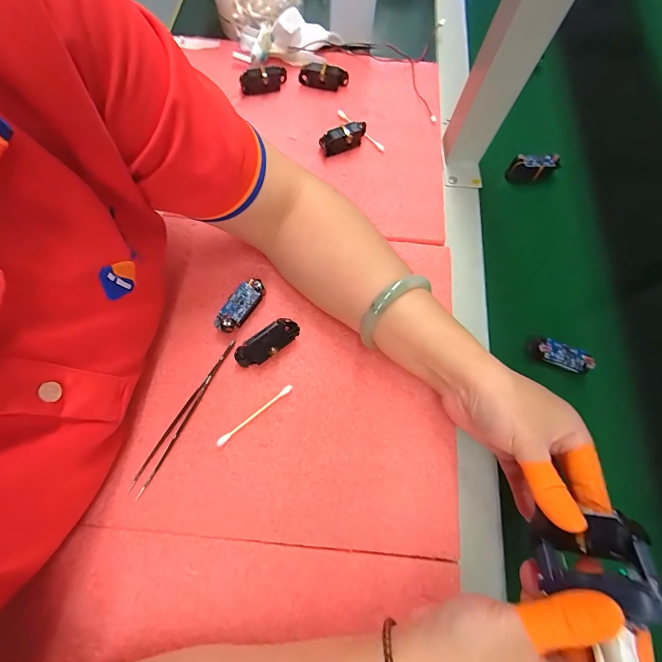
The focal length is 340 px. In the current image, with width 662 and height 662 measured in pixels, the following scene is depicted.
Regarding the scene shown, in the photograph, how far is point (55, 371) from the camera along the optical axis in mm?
197

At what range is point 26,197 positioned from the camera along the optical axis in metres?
0.162

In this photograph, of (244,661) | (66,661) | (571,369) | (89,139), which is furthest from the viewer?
(571,369)

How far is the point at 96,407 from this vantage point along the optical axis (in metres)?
0.220

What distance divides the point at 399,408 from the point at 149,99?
0.265 m

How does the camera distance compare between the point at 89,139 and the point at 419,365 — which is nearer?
the point at 89,139

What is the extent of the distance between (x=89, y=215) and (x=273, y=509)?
229 millimetres

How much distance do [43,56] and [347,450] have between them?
0.280 m

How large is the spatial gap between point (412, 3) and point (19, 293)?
23.78 inches

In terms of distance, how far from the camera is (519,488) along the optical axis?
0.258 metres

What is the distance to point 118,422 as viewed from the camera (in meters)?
0.238

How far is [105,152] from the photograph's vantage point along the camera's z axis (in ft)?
0.586

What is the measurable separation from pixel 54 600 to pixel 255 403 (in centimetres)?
18.1

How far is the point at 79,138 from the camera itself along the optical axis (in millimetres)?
167

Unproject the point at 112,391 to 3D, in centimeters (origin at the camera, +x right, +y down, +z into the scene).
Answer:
(-14.8, 4.1, 23.1)

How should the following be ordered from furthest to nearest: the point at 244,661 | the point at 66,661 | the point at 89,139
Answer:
the point at 66,661 > the point at 244,661 > the point at 89,139

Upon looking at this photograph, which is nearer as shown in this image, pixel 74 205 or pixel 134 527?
pixel 74 205

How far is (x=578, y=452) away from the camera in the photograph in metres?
0.220

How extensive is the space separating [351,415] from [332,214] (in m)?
0.162

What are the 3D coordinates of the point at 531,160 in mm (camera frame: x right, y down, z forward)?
(220, -187, 375)

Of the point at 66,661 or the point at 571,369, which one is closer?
the point at 66,661

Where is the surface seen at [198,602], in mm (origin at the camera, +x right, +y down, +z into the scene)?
(-92, 188, 237)

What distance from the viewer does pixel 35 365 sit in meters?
0.187
